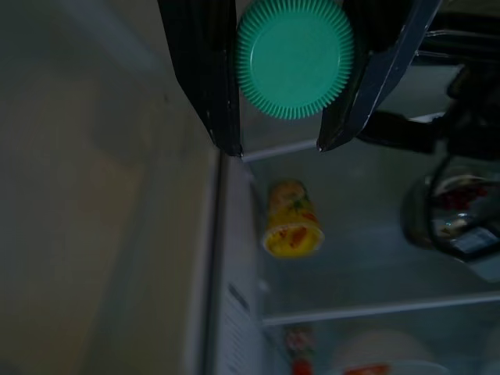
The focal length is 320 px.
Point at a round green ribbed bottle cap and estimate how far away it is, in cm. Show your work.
Pixel: (294, 48)
Opposite edges: (236, 59), (351, 59)
Apparent size = 351 - 236 = 115 px
Physical size ≈ 2.6 cm
Depth = focal length * physical size / apparent size = 320 * 2.6 / 115 = 7.2 cm
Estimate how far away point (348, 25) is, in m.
0.069
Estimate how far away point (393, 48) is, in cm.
6.6
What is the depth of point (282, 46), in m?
0.070
